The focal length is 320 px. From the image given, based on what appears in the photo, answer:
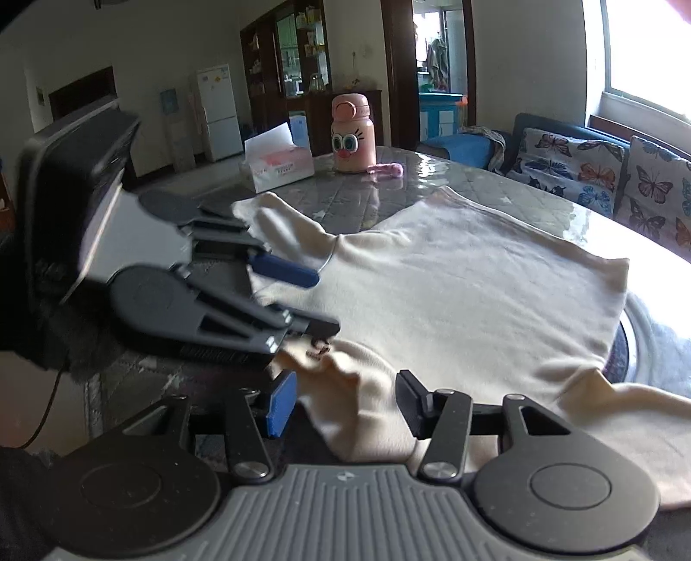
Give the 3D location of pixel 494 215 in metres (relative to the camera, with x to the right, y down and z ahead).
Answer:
(0.192, -0.109, 0.371)

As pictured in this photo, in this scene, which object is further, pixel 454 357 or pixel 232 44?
pixel 232 44

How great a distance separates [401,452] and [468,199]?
1.334ft

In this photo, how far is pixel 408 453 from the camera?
15.0 cm

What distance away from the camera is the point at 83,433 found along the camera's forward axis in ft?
0.59

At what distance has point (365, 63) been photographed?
228.0 centimetres

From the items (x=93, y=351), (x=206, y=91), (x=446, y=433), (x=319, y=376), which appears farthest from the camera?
(x=206, y=91)

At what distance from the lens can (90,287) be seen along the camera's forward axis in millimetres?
112

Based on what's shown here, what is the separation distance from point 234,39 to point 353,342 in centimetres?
520.9

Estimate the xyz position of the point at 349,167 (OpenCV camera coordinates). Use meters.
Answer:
(0.008, -0.247, 0.564)

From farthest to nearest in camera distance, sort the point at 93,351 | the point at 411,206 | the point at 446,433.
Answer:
the point at 411,206 > the point at 93,351 > the point at 446,433

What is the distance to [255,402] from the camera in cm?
9.4

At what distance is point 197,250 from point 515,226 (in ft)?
1.15

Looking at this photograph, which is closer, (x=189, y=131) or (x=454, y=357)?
(x=454, y=357)

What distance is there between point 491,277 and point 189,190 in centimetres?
371.0

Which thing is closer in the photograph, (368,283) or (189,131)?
(368,283)

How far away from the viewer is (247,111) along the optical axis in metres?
3.99

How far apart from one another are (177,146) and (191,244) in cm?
475.8

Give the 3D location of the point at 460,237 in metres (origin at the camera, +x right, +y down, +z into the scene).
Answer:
(0.133, -0.073, 0.349)

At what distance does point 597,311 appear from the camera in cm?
23.3

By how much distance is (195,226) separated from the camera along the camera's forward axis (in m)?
0.20

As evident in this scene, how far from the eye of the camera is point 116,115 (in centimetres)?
10.9

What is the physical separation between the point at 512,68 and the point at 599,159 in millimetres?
822
